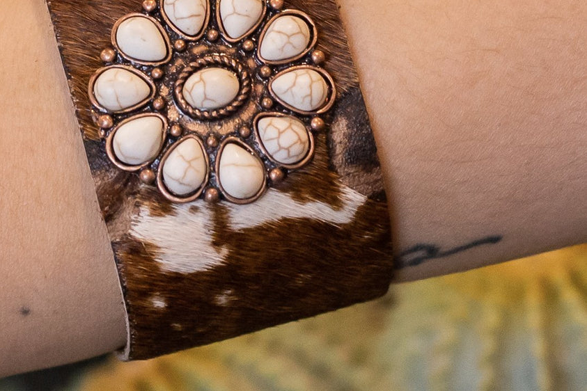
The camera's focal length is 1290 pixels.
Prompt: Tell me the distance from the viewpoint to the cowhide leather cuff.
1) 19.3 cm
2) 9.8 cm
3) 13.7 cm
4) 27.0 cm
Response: 1)

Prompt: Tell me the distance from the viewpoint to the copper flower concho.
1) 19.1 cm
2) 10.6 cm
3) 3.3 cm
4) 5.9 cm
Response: 1)

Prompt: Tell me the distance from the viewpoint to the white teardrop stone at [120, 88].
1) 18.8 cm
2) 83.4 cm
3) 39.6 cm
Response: 1)

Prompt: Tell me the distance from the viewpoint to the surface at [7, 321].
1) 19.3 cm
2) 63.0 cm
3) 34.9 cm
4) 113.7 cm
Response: 1)

